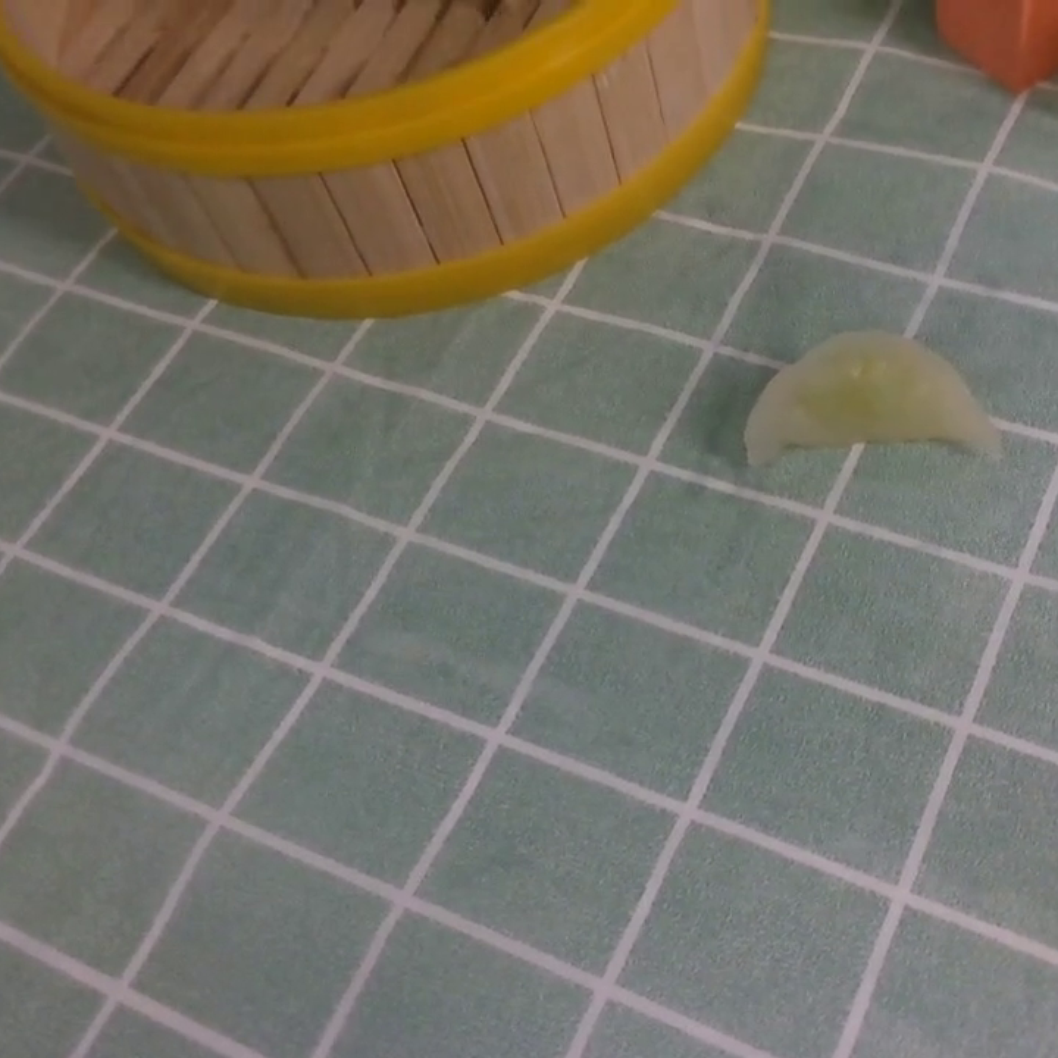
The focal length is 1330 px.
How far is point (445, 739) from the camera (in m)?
0.306
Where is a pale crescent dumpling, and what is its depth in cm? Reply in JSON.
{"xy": [867, 391], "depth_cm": 31.4}
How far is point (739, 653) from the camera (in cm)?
30.8
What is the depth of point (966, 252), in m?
0.362
